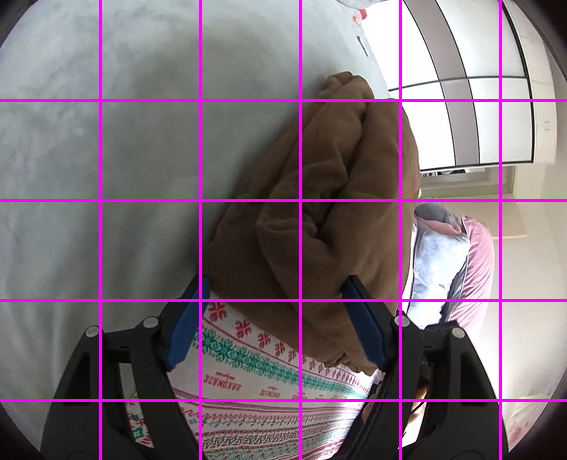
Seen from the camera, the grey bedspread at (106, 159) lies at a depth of 8.0 centimetres.
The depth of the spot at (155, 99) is 9.6 centimetres.
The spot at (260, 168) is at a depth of 14.9 centimetres.
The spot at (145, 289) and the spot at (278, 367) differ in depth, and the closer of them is the spot at (145, 289).
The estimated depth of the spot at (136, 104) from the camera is 8.8 centimetres.
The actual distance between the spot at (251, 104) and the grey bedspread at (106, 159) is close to 11.7 centimetres.
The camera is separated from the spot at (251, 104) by 15.3 centimetres.
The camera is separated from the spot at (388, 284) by 15.4 centimetres.
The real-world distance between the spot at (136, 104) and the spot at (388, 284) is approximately 21.2 centimetres.
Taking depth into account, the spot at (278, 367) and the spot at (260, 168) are 16.6 centimetres apart.
